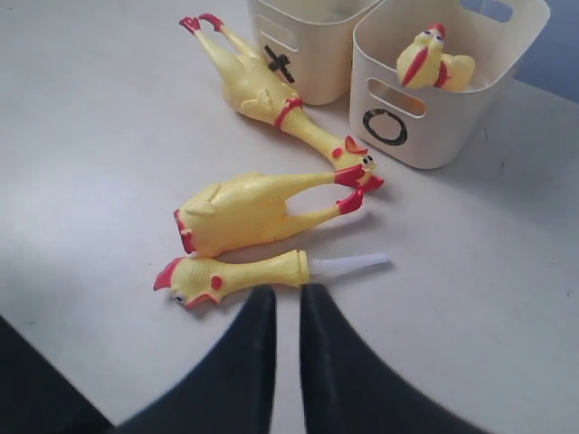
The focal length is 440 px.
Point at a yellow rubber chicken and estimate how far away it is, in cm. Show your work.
Pixel: (254, 90)
Endpoints: (180, 21), (367, 190)
Apparent size = √((367 − 180)² + (190 − 21)²) = 252 px
Real size ≈ 36.1 cm
Depth = focal length × real size ÷ apparent size = 440 × 36.1 ÷ 252 = 63.0 cm
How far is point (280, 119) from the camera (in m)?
0.593
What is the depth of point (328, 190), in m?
0.579
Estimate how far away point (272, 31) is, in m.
0.602
